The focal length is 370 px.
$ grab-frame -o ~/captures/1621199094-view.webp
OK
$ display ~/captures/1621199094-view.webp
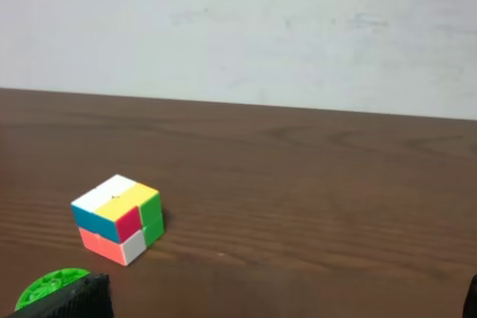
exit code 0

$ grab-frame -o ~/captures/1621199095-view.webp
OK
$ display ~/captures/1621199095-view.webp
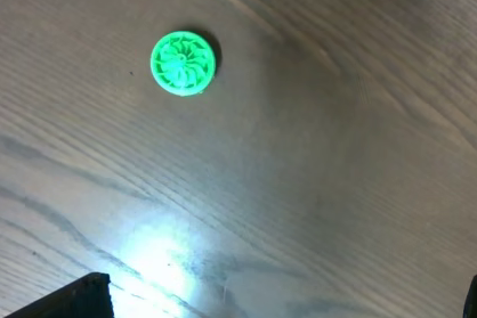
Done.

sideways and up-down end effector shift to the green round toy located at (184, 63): Left 8.1 cm, up 1.3 cm
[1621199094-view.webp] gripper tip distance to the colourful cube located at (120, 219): 22.9 cm
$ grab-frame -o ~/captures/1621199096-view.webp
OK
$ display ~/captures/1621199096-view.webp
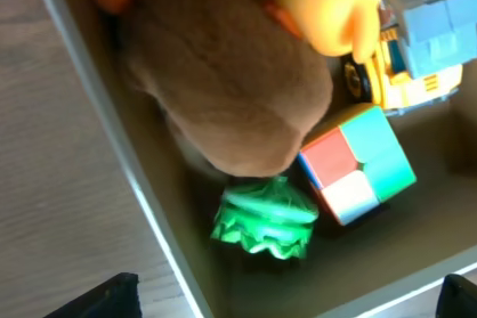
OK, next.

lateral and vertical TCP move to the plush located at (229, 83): Left 2.1 cm, up 3.5 cm
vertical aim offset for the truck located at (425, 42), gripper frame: Up 4.7 cm
